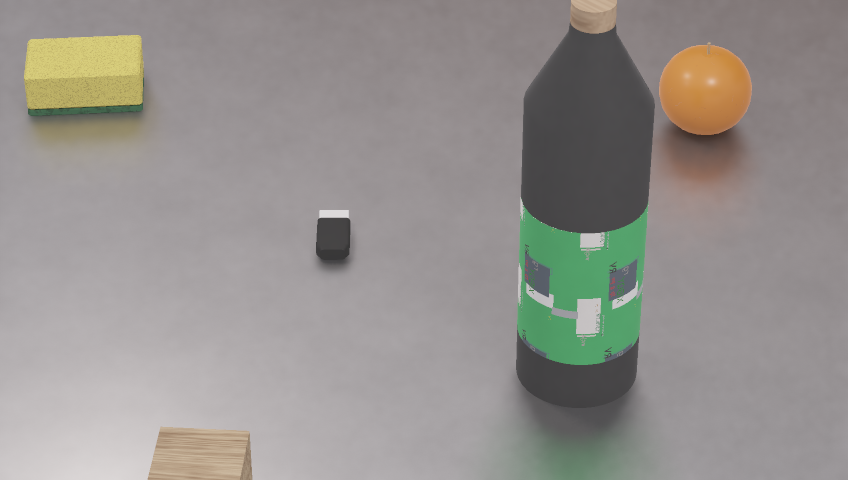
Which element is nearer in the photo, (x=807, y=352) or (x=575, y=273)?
(x=575, y=273)

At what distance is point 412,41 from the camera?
208.8 centimetres

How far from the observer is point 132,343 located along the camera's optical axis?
68.84 inches

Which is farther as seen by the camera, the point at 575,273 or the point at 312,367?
the point at 312,367

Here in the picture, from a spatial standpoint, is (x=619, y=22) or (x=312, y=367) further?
(x=619, y=22)

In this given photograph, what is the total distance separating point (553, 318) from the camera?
1.647m

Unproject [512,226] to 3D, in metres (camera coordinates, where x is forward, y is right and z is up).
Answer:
(1.866, 0.070, 0.011)

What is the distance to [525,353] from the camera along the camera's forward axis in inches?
66.49

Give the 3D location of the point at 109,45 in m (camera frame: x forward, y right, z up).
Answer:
(2.009, -0.267, 0.165)

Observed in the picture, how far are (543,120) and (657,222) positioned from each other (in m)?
0.332

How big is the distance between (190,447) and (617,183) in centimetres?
33.4

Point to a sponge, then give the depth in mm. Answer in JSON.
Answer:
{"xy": [84, 75], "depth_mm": 1973}

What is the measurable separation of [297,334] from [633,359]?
0.829 ft

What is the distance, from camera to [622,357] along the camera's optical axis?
1.676 m

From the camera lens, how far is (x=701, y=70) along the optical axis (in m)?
1.926

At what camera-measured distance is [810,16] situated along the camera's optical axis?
6.960ft

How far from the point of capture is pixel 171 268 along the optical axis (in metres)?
1.822

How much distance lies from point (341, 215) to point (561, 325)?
0.906ft

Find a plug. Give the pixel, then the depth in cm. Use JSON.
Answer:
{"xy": [333, 235], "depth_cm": 183.4}
